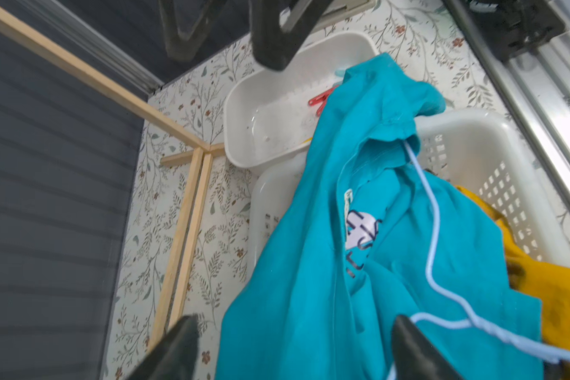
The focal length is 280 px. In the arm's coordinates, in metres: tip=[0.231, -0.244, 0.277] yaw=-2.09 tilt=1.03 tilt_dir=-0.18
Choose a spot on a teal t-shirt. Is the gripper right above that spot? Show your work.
Teal t-shirt: at (304, 364)
Going straight down, the gripper lands at: (364, 326)
Gap right in the image ~ -0.035 m
Gap up in the image ~ -0.018 m
Image right, in the arm's axes = (cos(yaw), sin(yaw)) = (cos(-2.09), sin(-2.09)) = (-0.496, -0.868)
Image up, in the arm's axes = (-sin(yaw), cos(yaw)) = (0.868, -0.496)
Move = gap right * image right + gap up * image up = -0.035 * (-0.496, -0.868) + (-0.018) * (0.868, -0.496) = (0.002, 0.039) m
New position = tip + move = (0.231, -0.244) + (0.002, 0.039) = (0.233, -0.205) m
Length of the move = sqrt(0.002**2 + 0.039**2) = 0.039 m
Lined up (within 0.02 m)? 0.039 >= 0.02, so no
